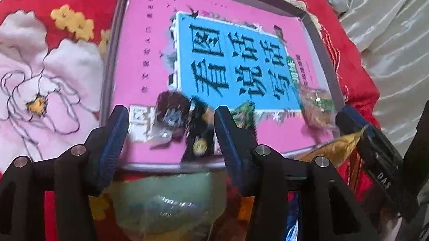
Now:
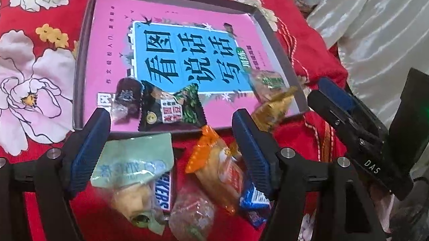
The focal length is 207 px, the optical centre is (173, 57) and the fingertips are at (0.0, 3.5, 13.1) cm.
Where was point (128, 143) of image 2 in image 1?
[170, 181]
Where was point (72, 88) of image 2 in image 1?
[98, 95]
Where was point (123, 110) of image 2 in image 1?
[167, 135]
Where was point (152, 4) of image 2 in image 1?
out of view
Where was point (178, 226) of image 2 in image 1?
out of view
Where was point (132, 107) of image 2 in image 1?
[178, 132]
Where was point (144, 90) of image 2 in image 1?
[194, 109]
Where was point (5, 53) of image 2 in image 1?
[9, 39]
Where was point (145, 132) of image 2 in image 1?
[190, 166]
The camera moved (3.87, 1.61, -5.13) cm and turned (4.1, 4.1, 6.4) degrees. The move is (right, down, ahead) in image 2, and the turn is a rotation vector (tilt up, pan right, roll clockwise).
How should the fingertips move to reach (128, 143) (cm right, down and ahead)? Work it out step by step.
In image 1: (170, 181)
Lens distortion: too large to triangulate
Estimated depth: about 16.3 cm
Right of the camera: about -3.9 cm
Down from the camera: about 7.4 cm
From the fingertips = (right, down, depth) - fingertips = (-3.9, 7.4, 16.3) - (0.0, 3.5, 13.1) = (-3.9, 3.9, 3.2) cm
Between the fingers? no
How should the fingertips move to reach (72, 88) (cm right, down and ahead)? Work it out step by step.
In image 1: (98, 95)
Lens distortion: significant, but it mostly cancels in the depth
Corrected for the turn = (98, 95) rotated by (-4.1, -4.1, -6.4) degrees = (85, 121)
Parallax in y = 121 - 88 = 33 px
Pixels from centre = 121 - 57 = 64 px
Depth = (focal length * move down - pixels from centre * move ahead) / parallax = (207 * 1.61 - 64 * (-5.13)) / 33 = (333.27 - (-328.32)) / 33 = 661.59 / 33 = 20.0 cm
Right of the camera: about -10.8 cm
Down from the camera: about 3.3 cm
From the fingertips = (right, down, depth) - fingertips = (-10.8, 3.3, 20.0) - (0.0, 3.5, 13.1) = (-10.8, -0.2, 6.9) cm
Between the fingers? no
